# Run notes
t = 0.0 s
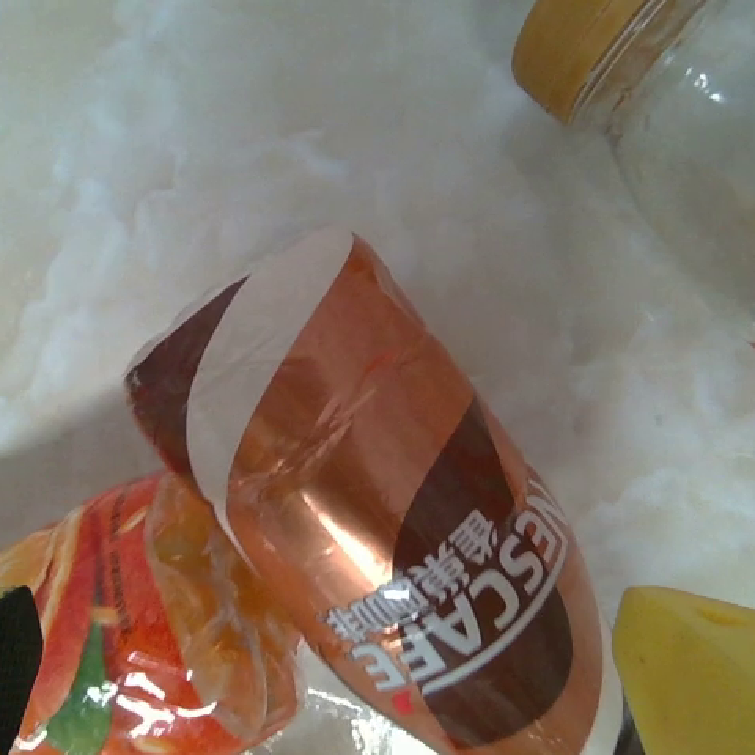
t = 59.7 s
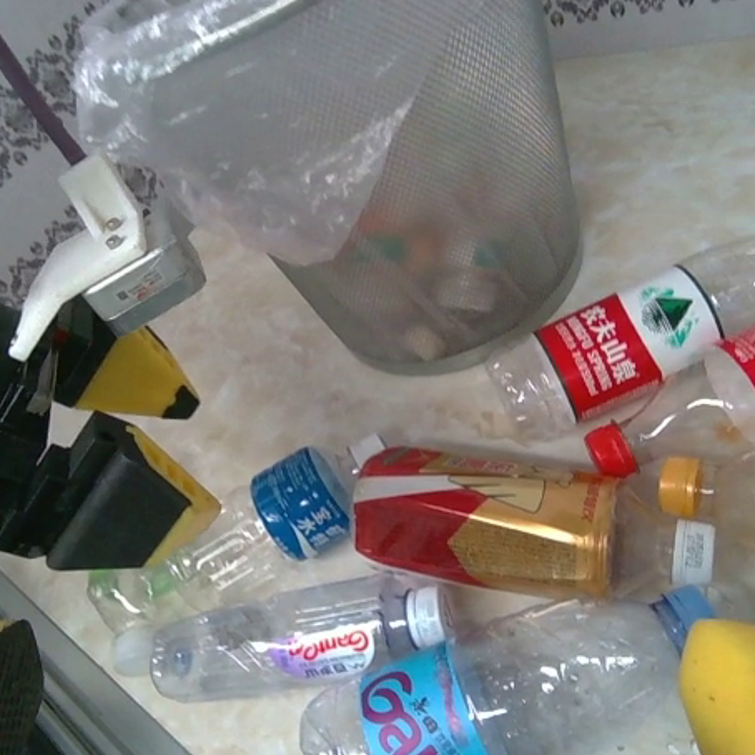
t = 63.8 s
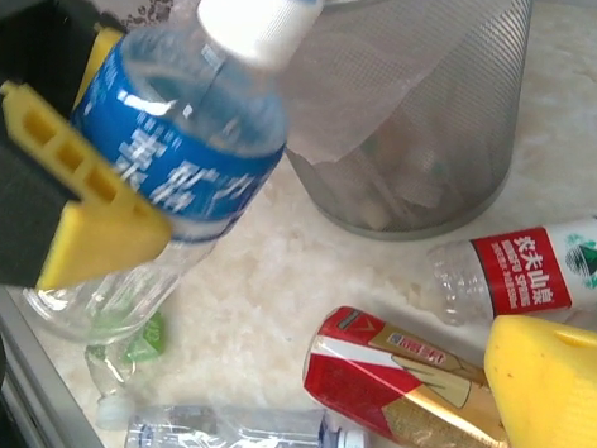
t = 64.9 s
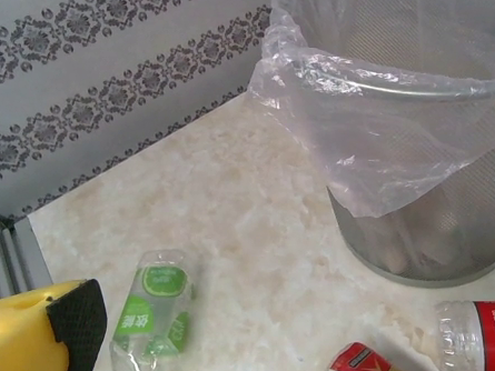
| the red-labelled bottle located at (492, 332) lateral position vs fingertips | Right: 15.0 cm. |
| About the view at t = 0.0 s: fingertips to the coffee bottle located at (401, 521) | 1.9 cm. |
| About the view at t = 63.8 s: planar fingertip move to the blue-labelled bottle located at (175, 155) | Left: 1.9 cm; up: 1.1 cm. |
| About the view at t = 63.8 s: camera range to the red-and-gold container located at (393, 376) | 32.5 cm. |
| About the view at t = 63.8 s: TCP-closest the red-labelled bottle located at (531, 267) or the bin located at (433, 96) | The bin. |
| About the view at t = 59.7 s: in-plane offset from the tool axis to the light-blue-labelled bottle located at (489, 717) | Right: 5.7 cm; down: 16.8 cm. |
